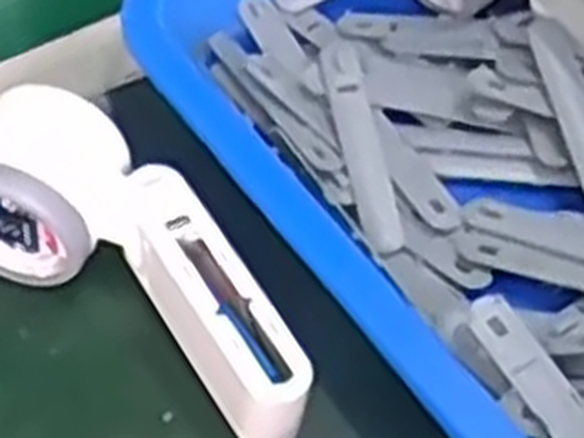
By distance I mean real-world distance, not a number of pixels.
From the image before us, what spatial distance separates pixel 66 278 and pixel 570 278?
0.18 meters

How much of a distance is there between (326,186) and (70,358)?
0.382 feet

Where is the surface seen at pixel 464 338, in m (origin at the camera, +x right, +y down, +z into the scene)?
(0.056, 0.040, 0.411)

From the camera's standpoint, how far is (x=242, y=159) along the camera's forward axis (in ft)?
1.46

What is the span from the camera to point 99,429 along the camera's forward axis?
0.42 metres

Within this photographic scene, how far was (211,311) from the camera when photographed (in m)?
0.40

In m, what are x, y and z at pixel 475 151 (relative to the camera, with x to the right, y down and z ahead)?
(0.070, -0.025, 0.482)

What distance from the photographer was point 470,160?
1.574 feet

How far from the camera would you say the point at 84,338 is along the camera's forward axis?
440 mm

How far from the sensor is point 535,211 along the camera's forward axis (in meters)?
0.46

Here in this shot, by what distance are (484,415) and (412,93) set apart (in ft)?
0.54

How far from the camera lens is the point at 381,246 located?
1.499ft

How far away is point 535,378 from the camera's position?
40.2cm

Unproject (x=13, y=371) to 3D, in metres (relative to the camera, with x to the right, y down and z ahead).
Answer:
(-0.101, 0.055, 0.433)

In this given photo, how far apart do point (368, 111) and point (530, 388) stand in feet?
0.45

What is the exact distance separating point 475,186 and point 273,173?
3.25 inches

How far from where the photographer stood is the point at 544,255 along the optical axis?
45.0cm

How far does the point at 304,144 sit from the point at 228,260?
0.271ft
